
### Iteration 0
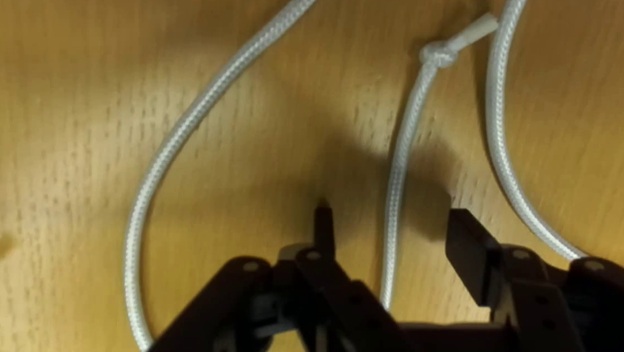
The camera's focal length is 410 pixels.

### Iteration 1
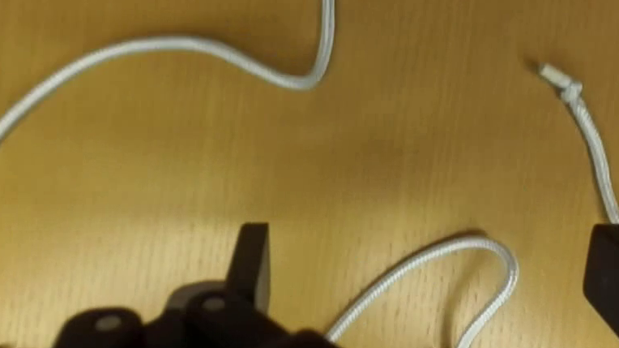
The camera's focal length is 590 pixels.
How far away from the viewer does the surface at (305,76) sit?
30.6 centimeters
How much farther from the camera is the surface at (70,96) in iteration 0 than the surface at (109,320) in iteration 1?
4.0 centimeters
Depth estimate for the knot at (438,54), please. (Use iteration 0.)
15.2 centimeters
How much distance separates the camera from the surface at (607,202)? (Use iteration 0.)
17.6 centimeters
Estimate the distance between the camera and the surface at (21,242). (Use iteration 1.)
30.6 centimeters
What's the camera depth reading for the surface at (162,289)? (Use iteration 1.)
30.9 centimeters
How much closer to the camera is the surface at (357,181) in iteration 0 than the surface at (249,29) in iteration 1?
13.9 centimeters
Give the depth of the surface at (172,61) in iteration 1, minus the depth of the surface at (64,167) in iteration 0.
15.0 centimeters
